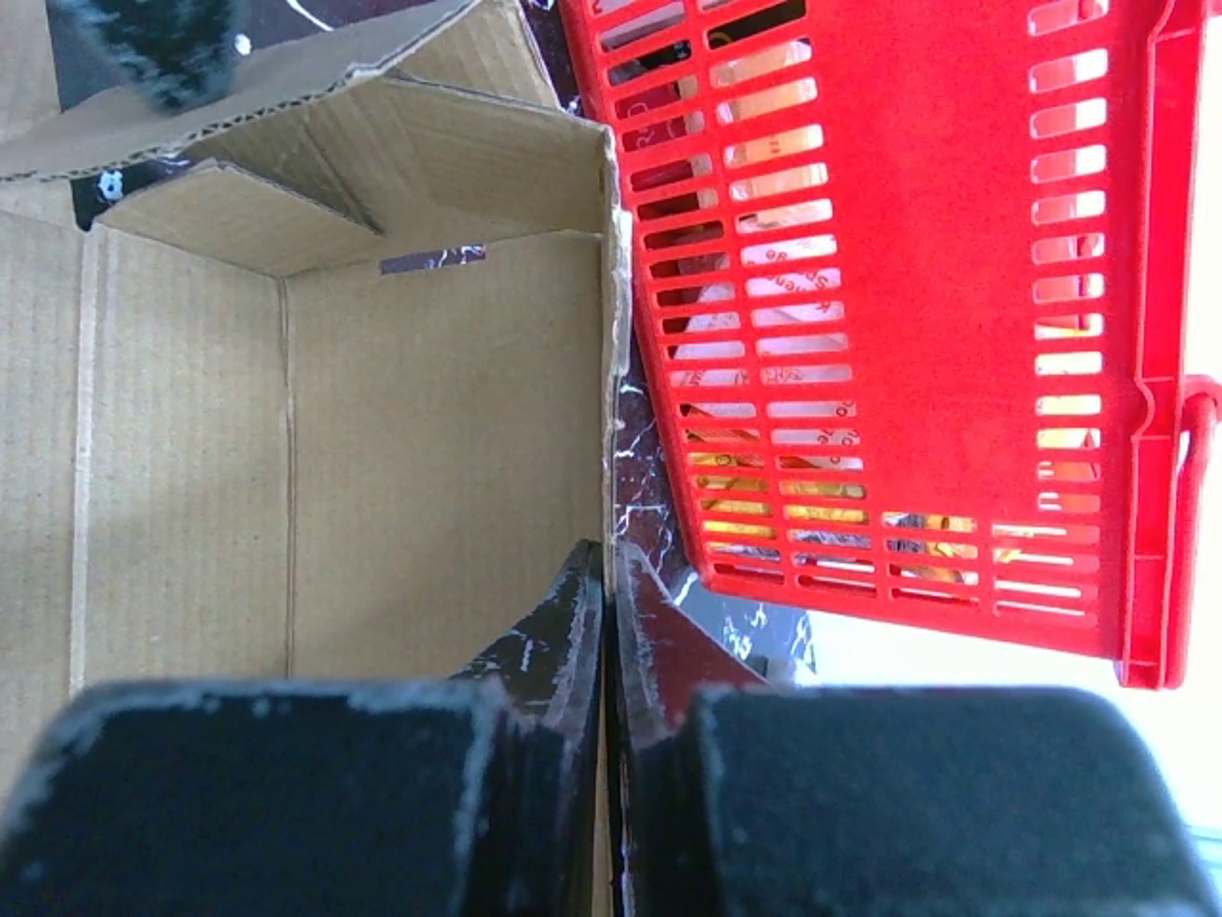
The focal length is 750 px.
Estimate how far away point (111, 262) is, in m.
0.154
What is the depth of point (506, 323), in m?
0.177
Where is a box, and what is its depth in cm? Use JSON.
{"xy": [294, 457], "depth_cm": 19.0}
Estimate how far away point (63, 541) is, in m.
0.144
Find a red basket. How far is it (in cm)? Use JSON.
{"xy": [909, 209], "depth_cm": 30.1}
